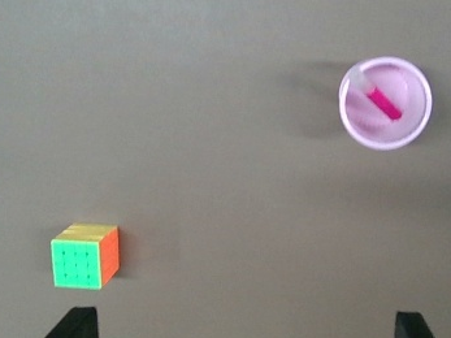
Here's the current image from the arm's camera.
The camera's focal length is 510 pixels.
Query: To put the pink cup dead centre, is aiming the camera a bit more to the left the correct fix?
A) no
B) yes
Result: A)
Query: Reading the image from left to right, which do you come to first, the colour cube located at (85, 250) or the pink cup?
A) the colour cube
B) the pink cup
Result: A)
